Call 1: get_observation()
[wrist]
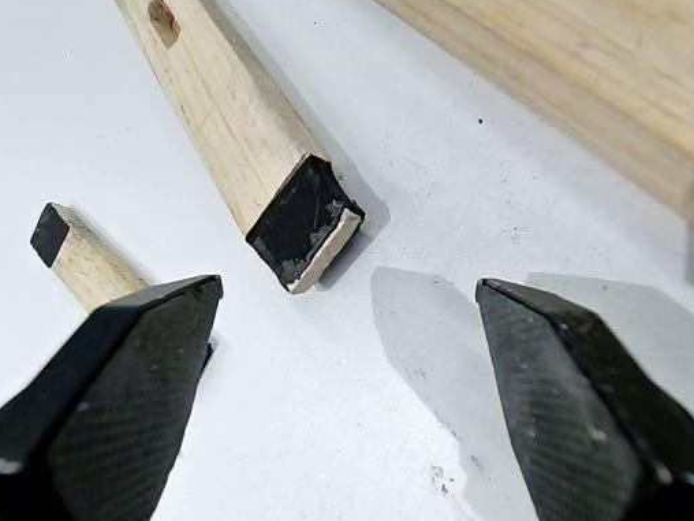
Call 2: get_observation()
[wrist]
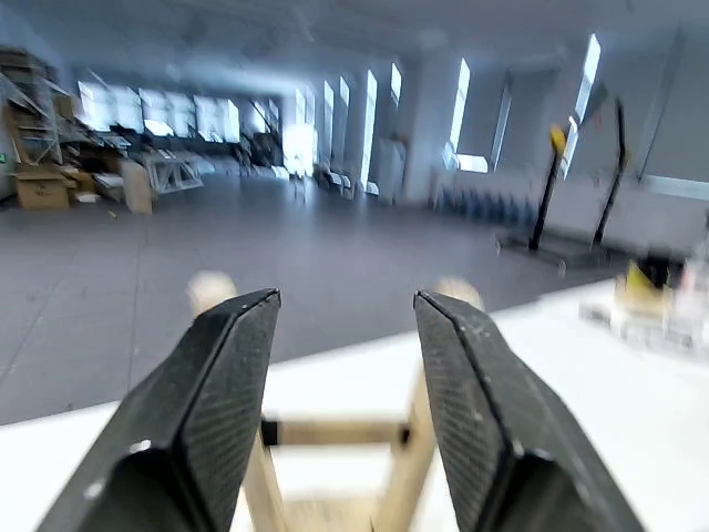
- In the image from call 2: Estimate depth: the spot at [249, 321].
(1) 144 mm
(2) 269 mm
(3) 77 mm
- 3
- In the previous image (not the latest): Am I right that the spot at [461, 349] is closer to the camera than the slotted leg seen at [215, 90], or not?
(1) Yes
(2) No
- 1
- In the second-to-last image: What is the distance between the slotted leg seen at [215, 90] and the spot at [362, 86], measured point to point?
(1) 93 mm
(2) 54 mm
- 2
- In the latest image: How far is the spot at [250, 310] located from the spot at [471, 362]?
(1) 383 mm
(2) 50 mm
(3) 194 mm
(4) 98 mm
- 2
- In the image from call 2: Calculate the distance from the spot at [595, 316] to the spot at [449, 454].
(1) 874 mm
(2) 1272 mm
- 1
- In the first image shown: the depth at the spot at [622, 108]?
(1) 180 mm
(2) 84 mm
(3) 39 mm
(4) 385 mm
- 2
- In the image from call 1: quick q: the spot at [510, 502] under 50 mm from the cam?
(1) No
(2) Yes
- 1
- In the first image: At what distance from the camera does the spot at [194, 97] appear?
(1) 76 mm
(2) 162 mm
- 2
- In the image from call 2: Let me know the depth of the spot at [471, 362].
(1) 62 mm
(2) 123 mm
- 1
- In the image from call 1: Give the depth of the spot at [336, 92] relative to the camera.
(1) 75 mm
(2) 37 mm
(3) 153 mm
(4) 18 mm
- 3
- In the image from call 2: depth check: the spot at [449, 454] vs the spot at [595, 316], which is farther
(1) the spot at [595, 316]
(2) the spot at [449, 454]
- 1
